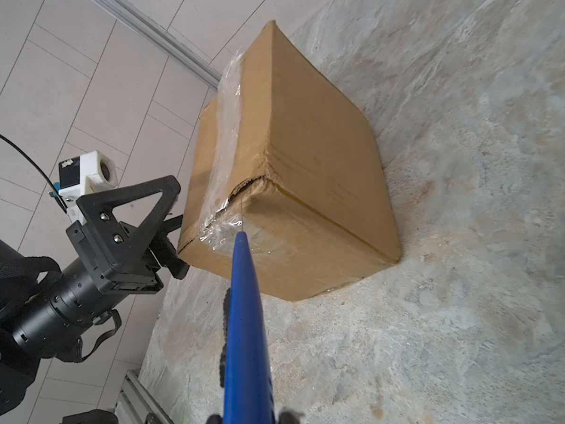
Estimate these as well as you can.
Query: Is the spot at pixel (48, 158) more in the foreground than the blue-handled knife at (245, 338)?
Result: no
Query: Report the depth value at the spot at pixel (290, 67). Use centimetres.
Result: 28.7cm
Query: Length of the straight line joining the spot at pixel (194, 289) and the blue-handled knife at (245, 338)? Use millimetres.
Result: 519mm
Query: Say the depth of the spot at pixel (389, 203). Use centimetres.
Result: 32.0cm
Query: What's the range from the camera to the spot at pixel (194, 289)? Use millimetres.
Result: 576mm
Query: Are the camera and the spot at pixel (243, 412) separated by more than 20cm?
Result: no
